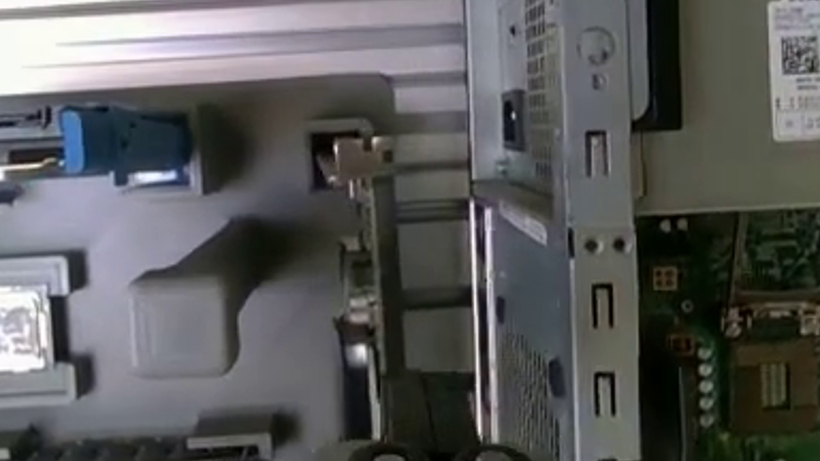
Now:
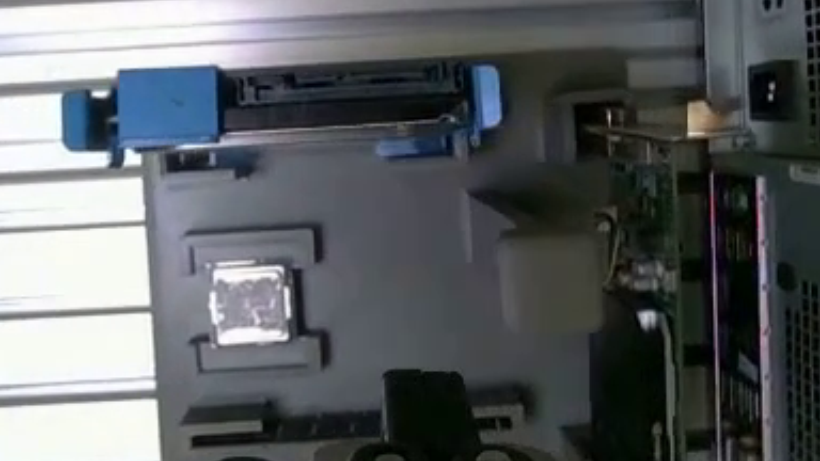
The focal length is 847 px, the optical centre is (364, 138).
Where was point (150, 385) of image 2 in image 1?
out of view
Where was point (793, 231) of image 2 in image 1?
[503, 266]
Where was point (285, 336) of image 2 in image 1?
[41, 363]
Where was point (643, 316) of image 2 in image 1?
[355, 351]
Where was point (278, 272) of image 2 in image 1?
[33, 299]
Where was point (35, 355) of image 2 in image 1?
out of view
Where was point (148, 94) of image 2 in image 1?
out of view
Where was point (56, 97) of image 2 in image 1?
out of view
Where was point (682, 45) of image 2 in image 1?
[449, 72]
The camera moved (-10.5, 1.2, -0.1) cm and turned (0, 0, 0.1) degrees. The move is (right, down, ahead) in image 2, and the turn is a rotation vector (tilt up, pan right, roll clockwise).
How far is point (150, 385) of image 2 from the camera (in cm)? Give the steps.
Match in image 1: out of view, so can't triangulate
Depth ≈ 37.7 cm
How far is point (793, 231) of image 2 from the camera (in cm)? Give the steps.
Match in image 1: (503, 266)
Lens distortion: small
With the camera's turn undone = (503, 266) rotated by (0, 0, -0.1) degrees = (503, 266)
Disparity in x = 503 - 793 = -290 px
Pixels from centre = 503 - 364 = 139 px
Depth = (focal length × move right - pixels from centre × move ahead) / disparity = (847 × (-10.5) - 139 × (-0.1)) / (-290) = (-8893.5 - (-13.9)) / (-290) = -8879.6 / (-290) = 30.6 cm
